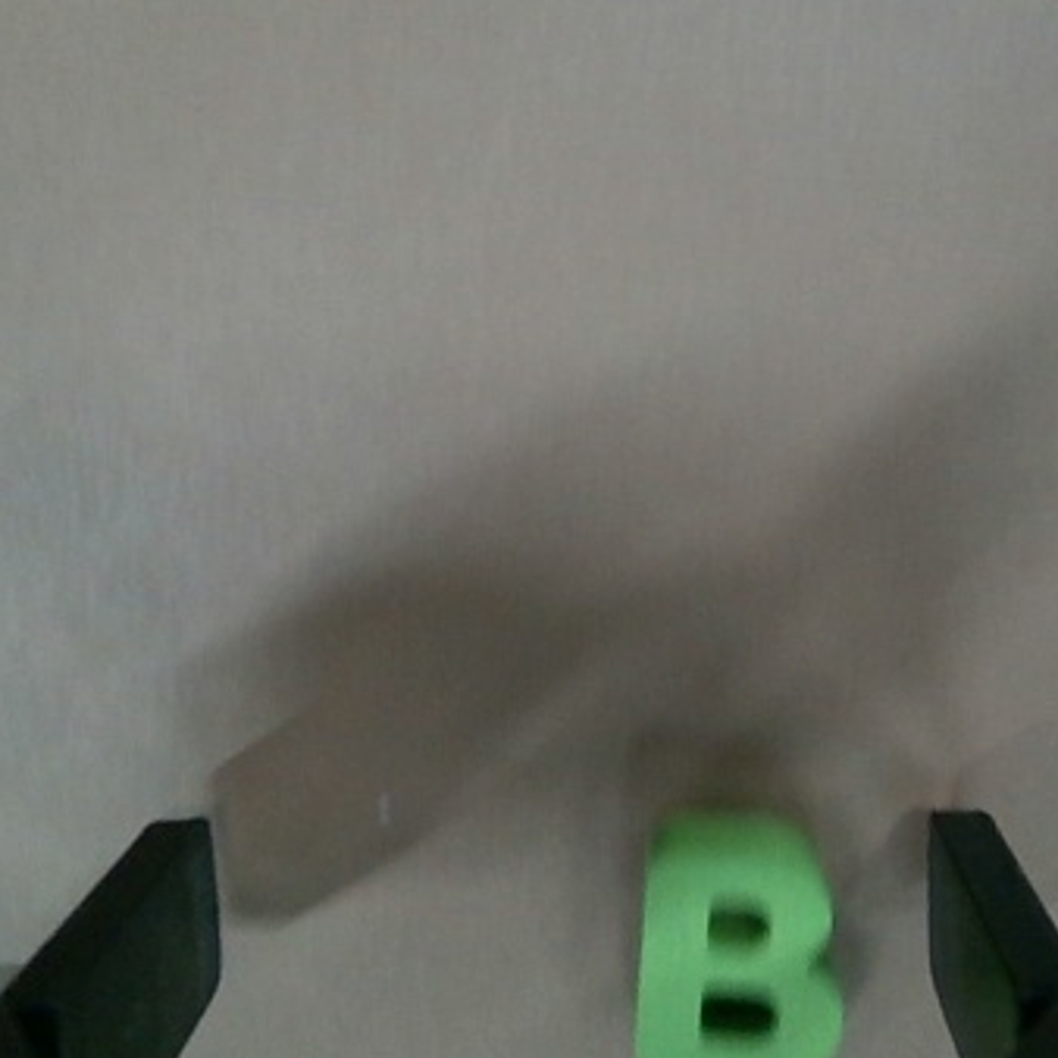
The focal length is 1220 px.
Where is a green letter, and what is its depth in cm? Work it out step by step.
Pixel: (740, 993)
Edges: (643, 953), (824, 953)
Span in the image = 824 - 643 = 181 px
Actual span ≈ 2.2 cm
Depth = focal length · actual span / span in the image = 1220 · 2.2 / 181 = 14.8 cm
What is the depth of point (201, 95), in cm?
13.8
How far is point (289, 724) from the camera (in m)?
0.15
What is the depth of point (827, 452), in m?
0.14
